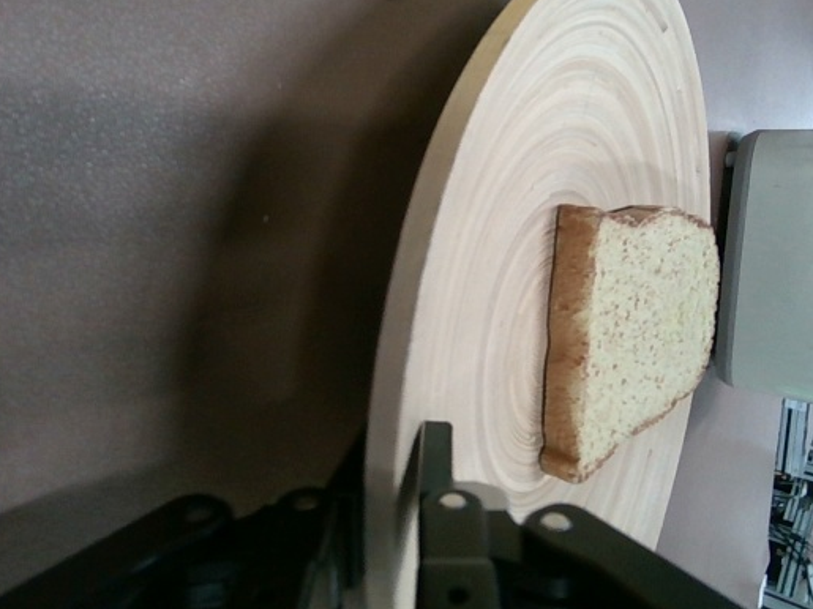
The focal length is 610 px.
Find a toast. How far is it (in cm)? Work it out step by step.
Position in the image: (635, 324)
Edge pixels: (623, 444), (639, 205)
Span in the image = √((639 − 623)² + (444 − 205)²) = 240 px
Real span ≈ 11.1 cm
Depth = focal length × real span ÷ span in the image = 610 × 11.1 ÷ 240 = 28.2 cm
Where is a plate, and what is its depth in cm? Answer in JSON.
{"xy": [564, 101], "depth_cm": 22.7}
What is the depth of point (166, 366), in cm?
13.6
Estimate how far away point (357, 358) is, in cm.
18.6
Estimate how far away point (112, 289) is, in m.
0.125
